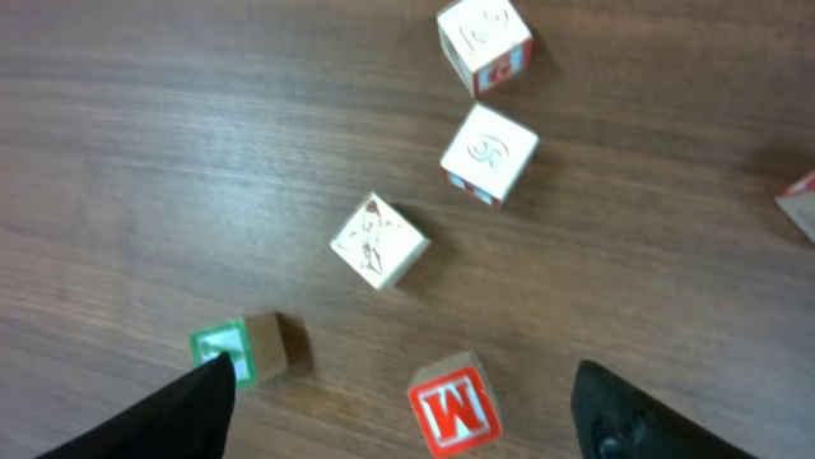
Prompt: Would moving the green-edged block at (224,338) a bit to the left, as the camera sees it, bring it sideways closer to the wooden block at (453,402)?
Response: no

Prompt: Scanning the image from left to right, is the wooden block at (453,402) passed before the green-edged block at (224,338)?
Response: no

